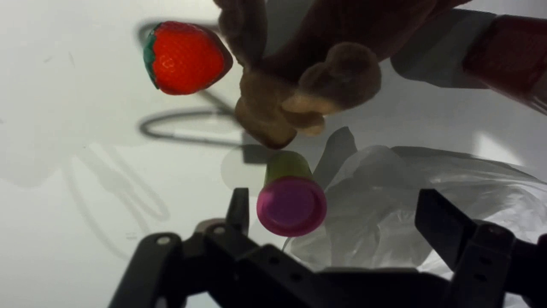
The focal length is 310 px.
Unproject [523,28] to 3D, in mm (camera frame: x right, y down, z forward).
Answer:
(146, -75, 184)

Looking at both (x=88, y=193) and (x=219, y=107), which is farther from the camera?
(x=88, y=193)

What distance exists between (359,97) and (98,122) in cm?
21.2

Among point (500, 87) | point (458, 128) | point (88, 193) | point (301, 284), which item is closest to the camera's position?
point (301, 284)

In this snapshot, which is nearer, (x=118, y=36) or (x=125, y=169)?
(x=118, y=36)

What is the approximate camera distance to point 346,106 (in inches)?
6.30

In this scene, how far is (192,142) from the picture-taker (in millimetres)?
263

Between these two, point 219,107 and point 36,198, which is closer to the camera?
point 219,107

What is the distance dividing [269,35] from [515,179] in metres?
0.24

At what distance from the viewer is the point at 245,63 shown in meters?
0.18

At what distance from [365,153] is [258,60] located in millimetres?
128

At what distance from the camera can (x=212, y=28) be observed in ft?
0.72

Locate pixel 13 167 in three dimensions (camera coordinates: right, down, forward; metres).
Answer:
(-0.230, 0.010, 0.276)

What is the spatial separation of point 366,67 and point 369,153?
0.445 feet

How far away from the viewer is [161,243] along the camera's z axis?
105 millimetres

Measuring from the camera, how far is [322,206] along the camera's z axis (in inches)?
7.98

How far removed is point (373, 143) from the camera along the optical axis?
26.5 centimetres

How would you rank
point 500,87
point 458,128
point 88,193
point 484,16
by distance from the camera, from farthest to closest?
point 88,193, point 458,128, point 484,16, point 500,87

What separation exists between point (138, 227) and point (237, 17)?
0.23 metres

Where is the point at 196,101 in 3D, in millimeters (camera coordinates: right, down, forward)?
(-61, -43, 246)

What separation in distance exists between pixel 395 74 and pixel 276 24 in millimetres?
97

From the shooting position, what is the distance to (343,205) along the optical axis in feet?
0.86

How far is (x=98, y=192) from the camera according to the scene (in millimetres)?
288
